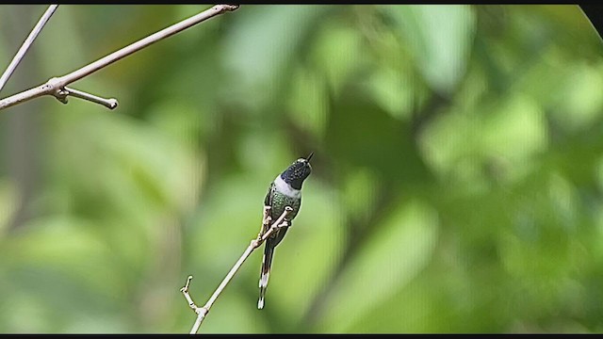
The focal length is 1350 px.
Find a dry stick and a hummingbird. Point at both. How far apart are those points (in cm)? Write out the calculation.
Dry stick: at (235, 268), depth ~ 69.4 cm
Hummingbird: at (278, 202), depth ~ 75.5 cm
Offset in the image plane ~ 3.9 cm
Depth offset = 75.5 - 69.4 = 6.1 cm
Straight-line distance = sqrt(offset in the image plane**2 + depth offset**2) = sqrt(3.9**2 + 6.1**2) = 7.2 cm
